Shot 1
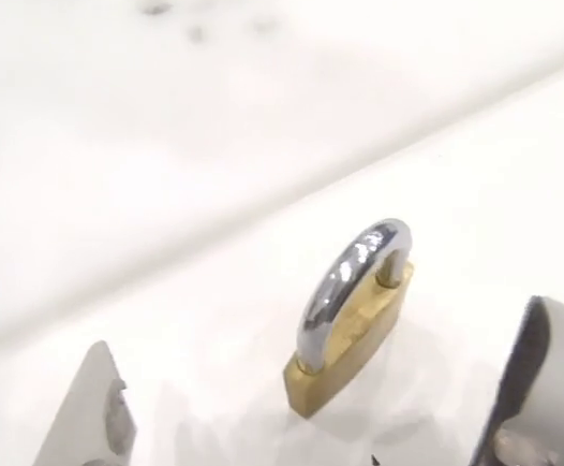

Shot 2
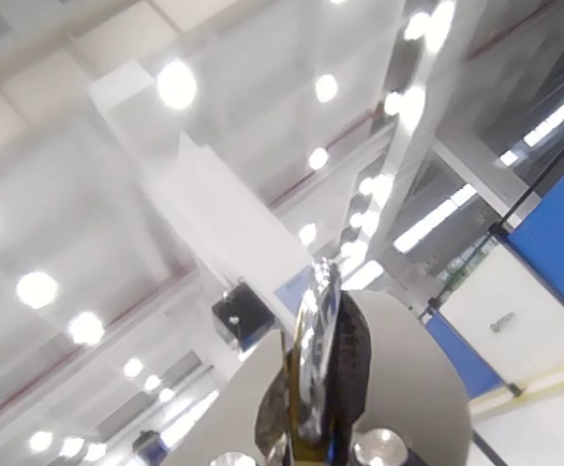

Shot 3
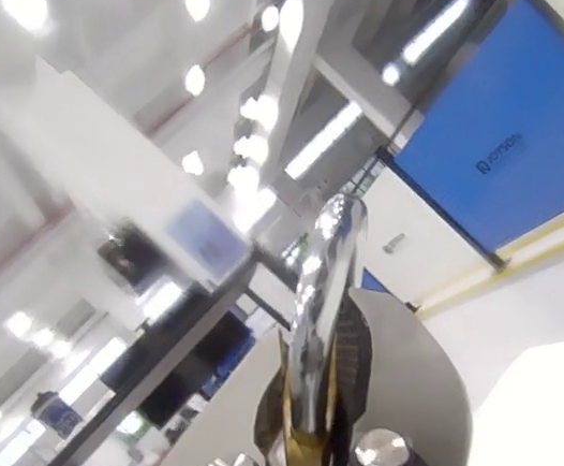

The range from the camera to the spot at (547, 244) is 113.7 in.
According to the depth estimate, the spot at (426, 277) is 155.3 in from the camera.
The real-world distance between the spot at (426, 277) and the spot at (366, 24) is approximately 114.1 in.
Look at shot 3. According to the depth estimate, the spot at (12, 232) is 159.7 in from the camera.
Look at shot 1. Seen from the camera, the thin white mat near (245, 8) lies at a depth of 9.5 in.
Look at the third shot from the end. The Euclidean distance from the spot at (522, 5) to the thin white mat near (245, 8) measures 4.7 in.
